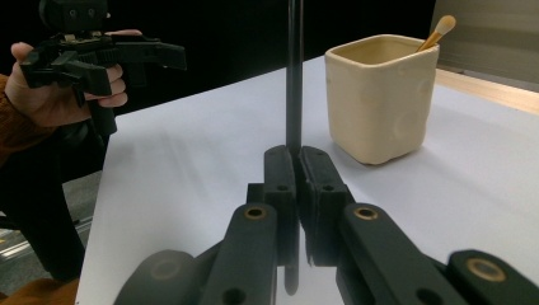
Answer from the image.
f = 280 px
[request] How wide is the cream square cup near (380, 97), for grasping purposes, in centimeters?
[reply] 9.8
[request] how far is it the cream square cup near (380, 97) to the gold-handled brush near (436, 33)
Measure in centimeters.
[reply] 7.2
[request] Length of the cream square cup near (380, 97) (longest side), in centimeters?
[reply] 13.8
